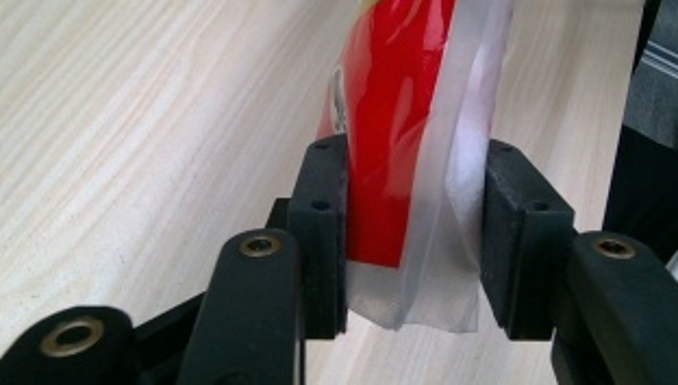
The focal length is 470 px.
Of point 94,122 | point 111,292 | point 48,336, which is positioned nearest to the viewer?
point 48,336

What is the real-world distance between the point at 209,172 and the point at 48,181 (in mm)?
76

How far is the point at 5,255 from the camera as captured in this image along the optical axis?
0.23m

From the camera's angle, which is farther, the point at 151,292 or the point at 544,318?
the point at 151,292

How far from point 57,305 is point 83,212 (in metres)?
0.04

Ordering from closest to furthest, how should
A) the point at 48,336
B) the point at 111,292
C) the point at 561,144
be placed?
the point at 48,336, the point at 111,292, the point at 561,144

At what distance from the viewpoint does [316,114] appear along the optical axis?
27.6 cm

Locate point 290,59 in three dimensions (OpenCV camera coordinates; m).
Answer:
(-0.029, -0.081, 0.289)

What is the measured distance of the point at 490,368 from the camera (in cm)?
23.2

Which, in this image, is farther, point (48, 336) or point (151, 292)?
point (151, 292)

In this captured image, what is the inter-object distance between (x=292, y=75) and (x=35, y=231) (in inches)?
6.07

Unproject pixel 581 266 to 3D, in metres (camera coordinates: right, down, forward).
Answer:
(0.038, 0.012, 0.071)

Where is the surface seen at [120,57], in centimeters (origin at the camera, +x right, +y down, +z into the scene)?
(-12.4, -7.7, 27.5)

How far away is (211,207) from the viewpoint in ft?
0.81

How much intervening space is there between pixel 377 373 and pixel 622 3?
1.117ft

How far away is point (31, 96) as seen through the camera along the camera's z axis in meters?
0.26

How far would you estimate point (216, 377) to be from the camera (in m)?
0.05

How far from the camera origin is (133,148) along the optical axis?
254 millimetres

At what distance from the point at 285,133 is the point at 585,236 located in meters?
0.21

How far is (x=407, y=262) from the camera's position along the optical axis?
0.10 m

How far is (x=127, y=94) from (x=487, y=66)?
228mm

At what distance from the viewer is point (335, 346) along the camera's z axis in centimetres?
22.8

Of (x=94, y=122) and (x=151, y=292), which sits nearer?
(x=151, y=292)
